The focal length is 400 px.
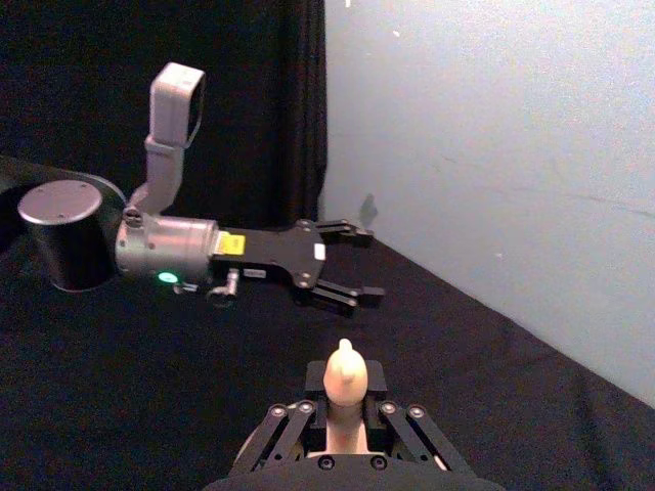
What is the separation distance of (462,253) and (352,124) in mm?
385

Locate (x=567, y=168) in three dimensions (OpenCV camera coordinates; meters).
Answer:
(0.266, -0.085, 0.439)

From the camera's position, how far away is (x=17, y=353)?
0.425 m

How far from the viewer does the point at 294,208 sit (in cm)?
100.2

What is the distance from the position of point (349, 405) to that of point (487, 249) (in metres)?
0.470

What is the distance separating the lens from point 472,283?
59.0cm

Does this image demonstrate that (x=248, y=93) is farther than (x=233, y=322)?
Yes

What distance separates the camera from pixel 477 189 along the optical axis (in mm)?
559

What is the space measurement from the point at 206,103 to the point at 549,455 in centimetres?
86.3

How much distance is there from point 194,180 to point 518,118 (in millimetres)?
696

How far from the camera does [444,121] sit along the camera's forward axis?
600mm

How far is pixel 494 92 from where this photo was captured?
1.679 feet

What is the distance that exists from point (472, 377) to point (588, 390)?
0.369ft

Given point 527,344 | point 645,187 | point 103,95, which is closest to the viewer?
point 645,187

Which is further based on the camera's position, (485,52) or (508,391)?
(485,52)

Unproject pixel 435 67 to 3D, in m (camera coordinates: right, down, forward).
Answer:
(0.165, -0.269, 0.601)

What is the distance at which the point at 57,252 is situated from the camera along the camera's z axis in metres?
0.316

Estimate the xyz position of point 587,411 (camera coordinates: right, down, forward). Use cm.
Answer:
(24.3, 15.4, 37.0)

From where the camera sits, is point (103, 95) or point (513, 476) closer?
point (513, 476)

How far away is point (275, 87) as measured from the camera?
36.98 inches

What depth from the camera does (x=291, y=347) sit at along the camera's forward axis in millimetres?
454

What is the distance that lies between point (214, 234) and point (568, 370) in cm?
39.0

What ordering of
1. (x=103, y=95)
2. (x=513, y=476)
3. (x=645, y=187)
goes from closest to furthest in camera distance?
(x=513, y=476) → (x=645, y=187) → (x=103, y=95)
